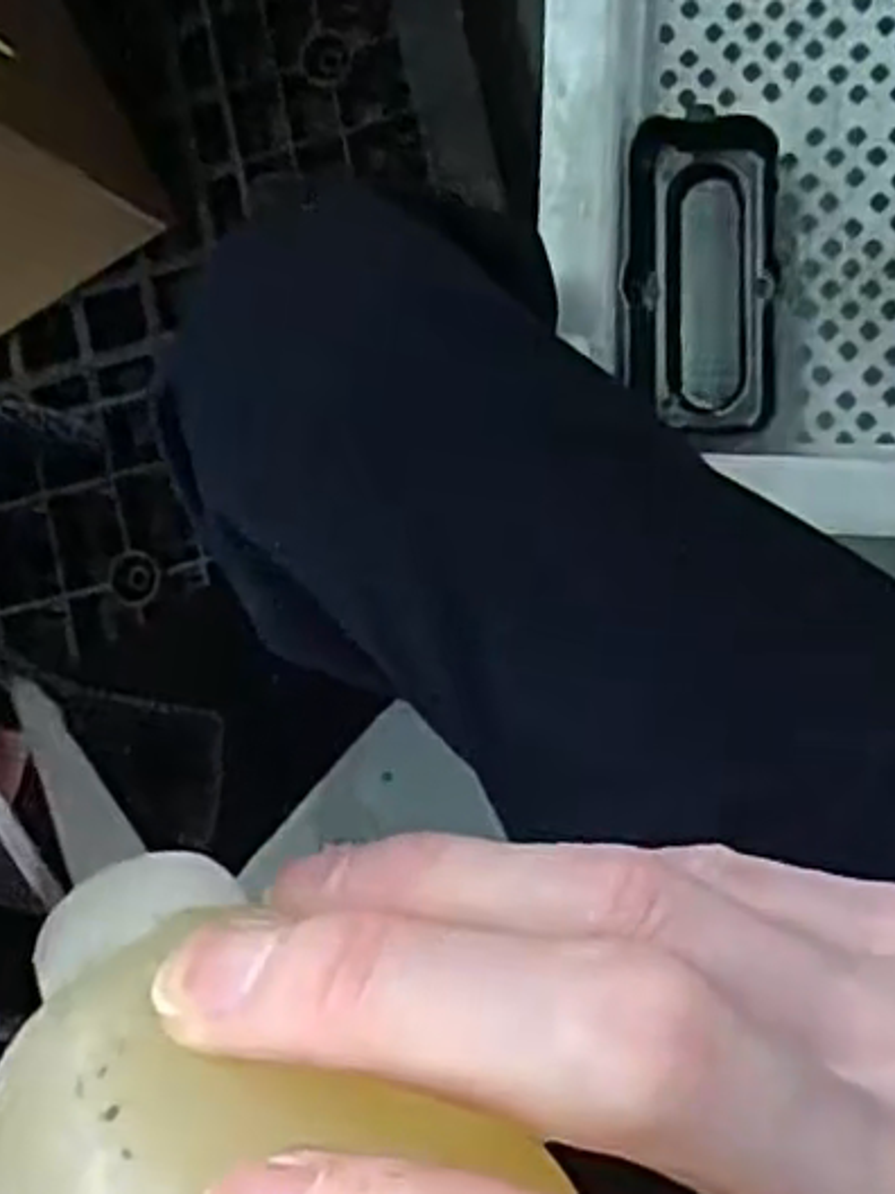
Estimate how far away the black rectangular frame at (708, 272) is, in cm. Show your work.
Edge pixels: (700, 109), (698, 434)
Real span ≈ 11.2 cm
Apparent span = √((700 − 698)² + (434 − 109)²) = 325 px
Focal length ≈ 1380 px
Distance = focal length × real span ÷ apparent span = 1380 × 11.2 ÷ 325 = 47.6 cm
